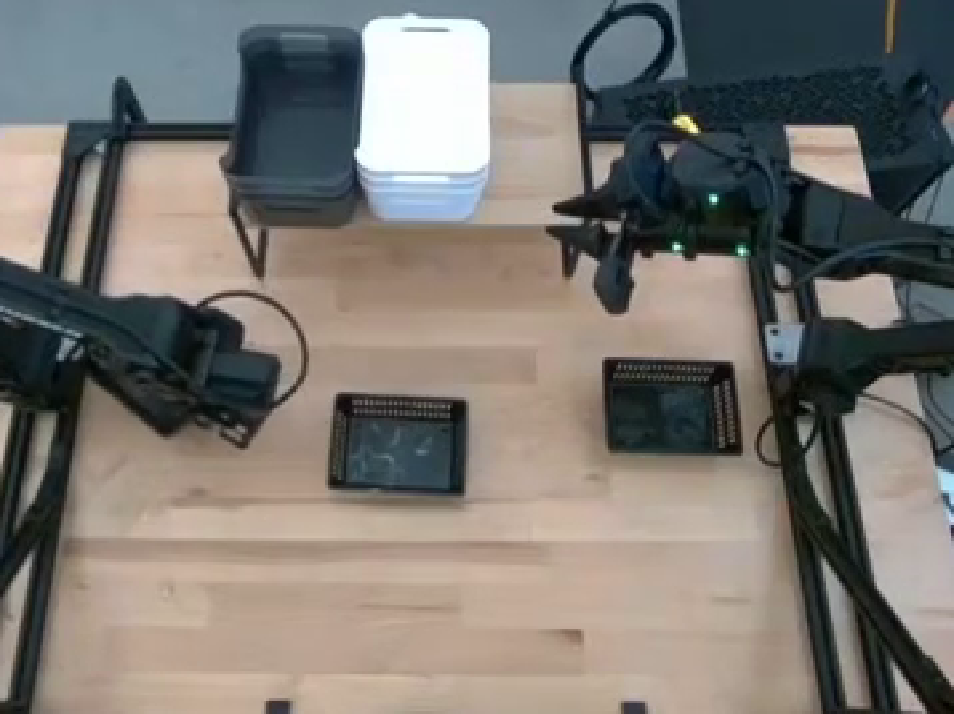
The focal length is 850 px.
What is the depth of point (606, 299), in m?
0.774
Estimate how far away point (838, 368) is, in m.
0.880
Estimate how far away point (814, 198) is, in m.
0.719
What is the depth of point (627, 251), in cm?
79.8
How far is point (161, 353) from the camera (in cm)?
74.6
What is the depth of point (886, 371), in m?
0.869
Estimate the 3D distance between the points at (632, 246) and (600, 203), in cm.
6.1
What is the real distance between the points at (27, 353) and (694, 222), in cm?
68.4
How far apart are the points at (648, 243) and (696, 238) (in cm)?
4.5
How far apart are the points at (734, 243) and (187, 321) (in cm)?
49.3
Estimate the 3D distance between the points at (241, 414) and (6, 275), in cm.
30.2
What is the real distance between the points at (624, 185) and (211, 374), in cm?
42.1
